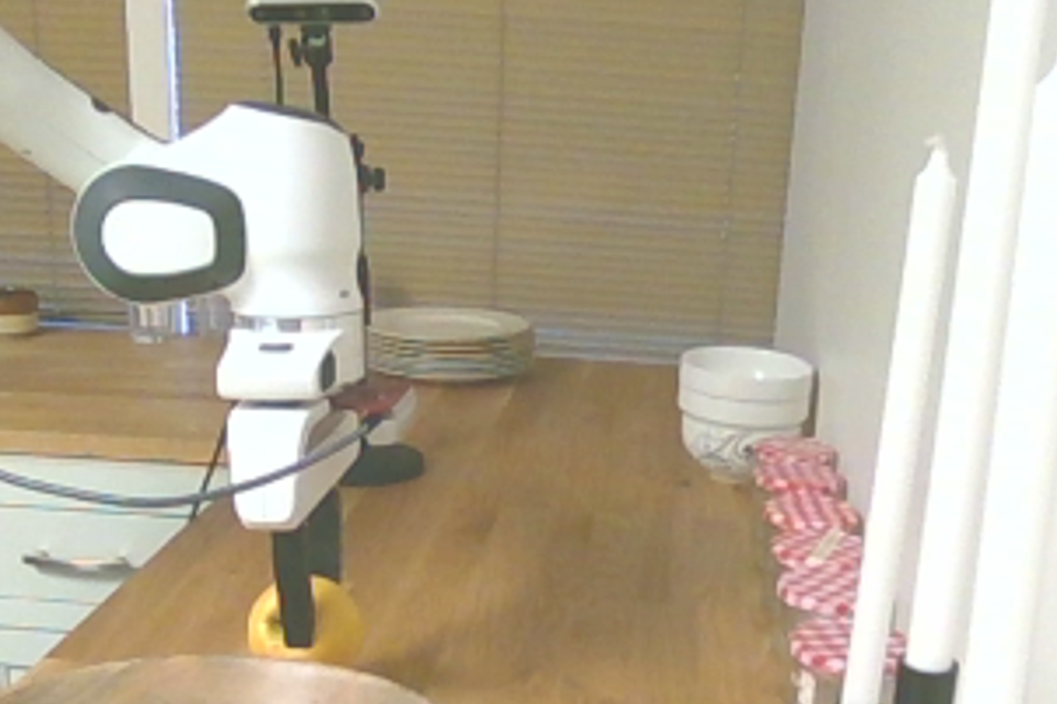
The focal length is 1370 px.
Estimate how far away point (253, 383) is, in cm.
83.5
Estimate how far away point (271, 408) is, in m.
0.843
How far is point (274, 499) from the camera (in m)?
0.841
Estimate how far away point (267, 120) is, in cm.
84.1
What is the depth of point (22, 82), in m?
0.919
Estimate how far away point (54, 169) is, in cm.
94.8
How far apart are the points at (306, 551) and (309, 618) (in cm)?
5.0
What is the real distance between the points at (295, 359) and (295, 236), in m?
0.077
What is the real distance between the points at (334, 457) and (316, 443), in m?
0.046
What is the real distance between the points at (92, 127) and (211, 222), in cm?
17.2
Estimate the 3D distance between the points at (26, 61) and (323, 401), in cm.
31.2
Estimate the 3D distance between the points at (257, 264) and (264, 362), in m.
0.066
